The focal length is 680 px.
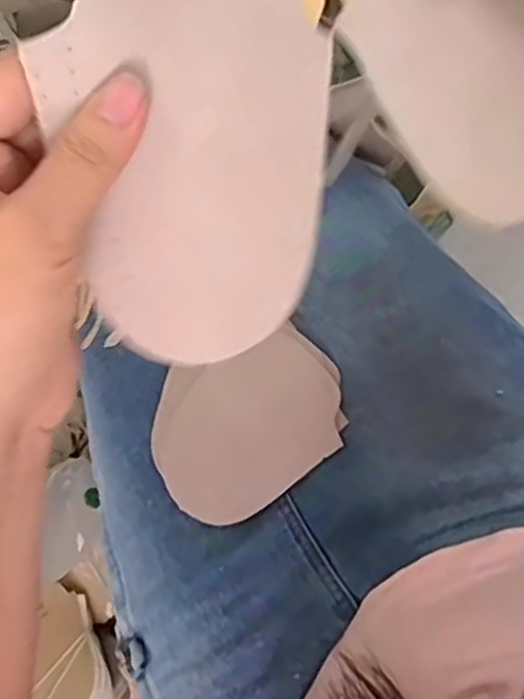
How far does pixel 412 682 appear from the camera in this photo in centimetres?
35.0

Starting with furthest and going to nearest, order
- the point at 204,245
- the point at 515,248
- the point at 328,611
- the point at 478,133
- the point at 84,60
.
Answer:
the point at 515,248 → the point at 328,611 → the point at 478,133 → the point at 204,245 → the point at 84,60

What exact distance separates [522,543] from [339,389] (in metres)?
0.134

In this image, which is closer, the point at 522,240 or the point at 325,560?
the point at 325,560

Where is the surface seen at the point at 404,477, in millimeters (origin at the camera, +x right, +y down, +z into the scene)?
(88, 75, 457)

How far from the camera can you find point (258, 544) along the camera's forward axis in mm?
445

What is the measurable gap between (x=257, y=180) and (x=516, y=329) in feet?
1.063

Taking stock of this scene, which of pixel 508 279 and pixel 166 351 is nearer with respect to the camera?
pixel 166 351

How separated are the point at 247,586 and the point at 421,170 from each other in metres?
0.294

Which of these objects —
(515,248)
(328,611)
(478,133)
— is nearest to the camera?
(478,133)

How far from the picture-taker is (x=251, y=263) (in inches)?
8.53

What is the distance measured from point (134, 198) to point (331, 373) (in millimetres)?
296

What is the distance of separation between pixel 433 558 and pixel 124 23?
0.336 m

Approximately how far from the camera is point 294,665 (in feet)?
1.405

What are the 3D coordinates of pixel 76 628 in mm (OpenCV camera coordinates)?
(-211, 302, 825)

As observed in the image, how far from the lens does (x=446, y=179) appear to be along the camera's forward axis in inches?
9.32

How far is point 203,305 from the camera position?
0.213m

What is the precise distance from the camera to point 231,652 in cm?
43.4

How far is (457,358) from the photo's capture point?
46.3 centimetres

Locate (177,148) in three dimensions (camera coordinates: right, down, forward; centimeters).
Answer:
(-2.5, -5.9, 19.1)

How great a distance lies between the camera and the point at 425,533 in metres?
0.445

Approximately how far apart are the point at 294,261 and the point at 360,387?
25.8 centimetres
